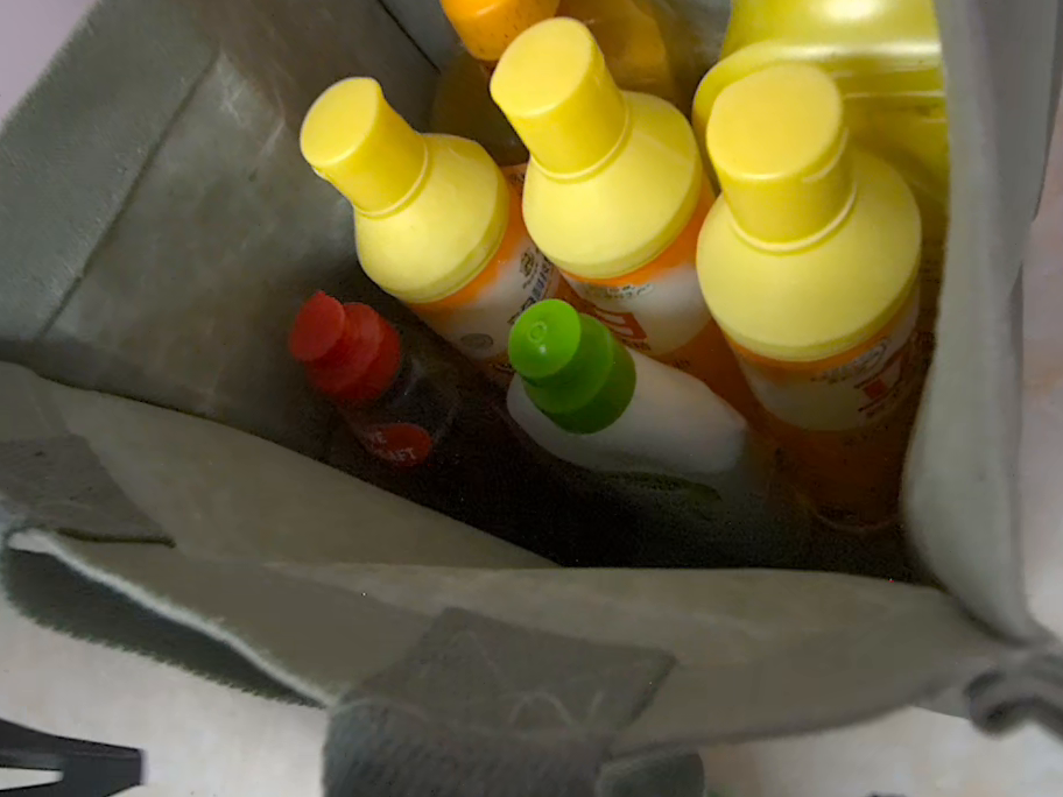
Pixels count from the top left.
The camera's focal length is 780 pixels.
The span of the yellow cap at <428, 190> from edge to edge is 4.2 cm.
In this image, the depth of the grey-green bag at <118, 472> is roughly 16.5 cm.
